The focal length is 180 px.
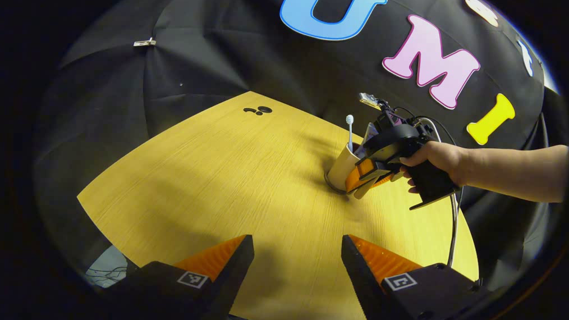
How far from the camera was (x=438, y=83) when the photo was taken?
0.405 m

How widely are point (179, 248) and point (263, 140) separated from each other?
1.186 feet

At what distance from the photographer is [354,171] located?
1.111 ft

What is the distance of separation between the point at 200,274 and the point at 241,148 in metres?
0.370

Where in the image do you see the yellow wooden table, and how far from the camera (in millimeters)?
(233, 189), 323 millimeters

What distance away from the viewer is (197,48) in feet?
1.672

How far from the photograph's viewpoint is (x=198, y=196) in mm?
286

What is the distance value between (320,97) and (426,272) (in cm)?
67.9

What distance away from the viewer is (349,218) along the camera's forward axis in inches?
13.51

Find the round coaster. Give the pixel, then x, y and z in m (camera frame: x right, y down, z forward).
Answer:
(331, 185), at (0.109, 0.068, 0.408)

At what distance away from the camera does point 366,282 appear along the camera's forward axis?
0.076 meters

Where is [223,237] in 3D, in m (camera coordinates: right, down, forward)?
(-0.096, 0.133, 0.242)

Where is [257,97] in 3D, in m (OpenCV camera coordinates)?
(-0.117, -0.301, 0.719)

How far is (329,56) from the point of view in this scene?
50.4cm

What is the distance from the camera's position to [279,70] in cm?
60.1

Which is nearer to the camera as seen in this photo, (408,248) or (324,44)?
(408,248)

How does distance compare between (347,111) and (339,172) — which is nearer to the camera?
(339,172)

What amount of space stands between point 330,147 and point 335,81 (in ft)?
0.906

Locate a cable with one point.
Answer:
(454, 234)

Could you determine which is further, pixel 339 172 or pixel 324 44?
pixel 324 44
